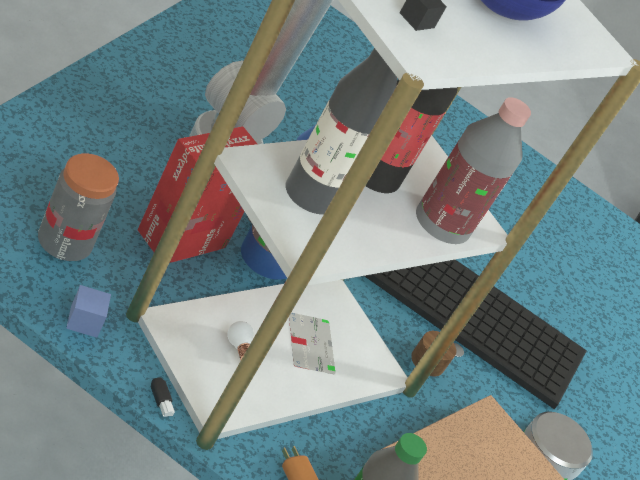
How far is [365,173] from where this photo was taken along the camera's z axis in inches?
47.83

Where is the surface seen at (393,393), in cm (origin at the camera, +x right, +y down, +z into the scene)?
(8.9, 18.6, 165.5)

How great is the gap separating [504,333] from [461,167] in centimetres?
45.3

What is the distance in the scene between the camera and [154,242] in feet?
5.436

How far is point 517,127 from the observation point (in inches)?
54.15

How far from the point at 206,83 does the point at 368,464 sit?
733 mm

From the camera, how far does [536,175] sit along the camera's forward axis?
2.120m

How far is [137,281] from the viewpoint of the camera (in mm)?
1618

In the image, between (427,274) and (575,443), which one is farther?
(427,274)

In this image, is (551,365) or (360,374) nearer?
(360,374)

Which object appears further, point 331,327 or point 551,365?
point 551,365

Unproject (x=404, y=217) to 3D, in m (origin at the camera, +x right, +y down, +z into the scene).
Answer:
(0.090, -0.024, 1.456)

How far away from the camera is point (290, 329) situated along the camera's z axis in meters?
1.647

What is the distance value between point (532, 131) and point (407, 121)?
2.400m

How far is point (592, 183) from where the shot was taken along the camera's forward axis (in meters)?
3.685

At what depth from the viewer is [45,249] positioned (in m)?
1.584

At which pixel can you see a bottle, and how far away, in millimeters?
(474,174), 1393 millimeters

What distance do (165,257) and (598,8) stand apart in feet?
9.252
